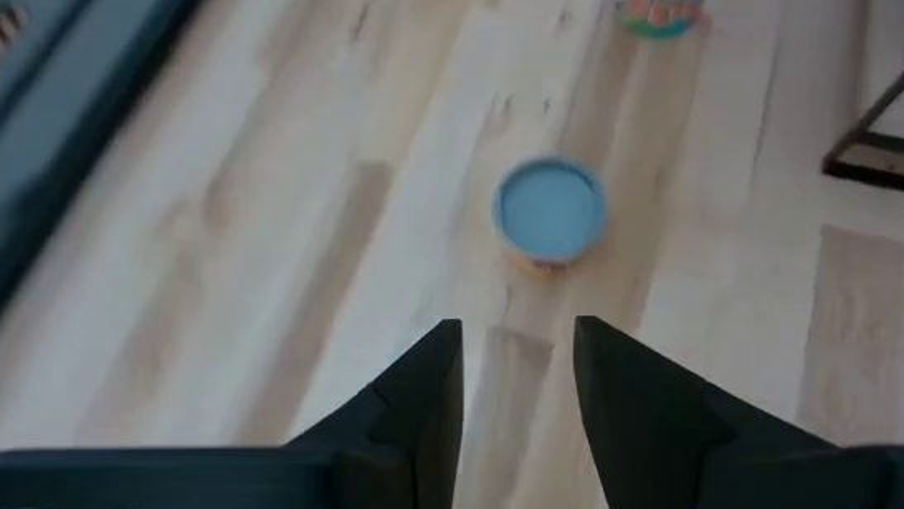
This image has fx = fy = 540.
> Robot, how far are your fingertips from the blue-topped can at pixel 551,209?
209 mm.
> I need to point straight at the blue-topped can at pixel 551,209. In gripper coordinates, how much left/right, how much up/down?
Right by 37 mm, then down by 29 mm.
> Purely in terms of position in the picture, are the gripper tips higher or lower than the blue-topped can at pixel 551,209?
Lower.
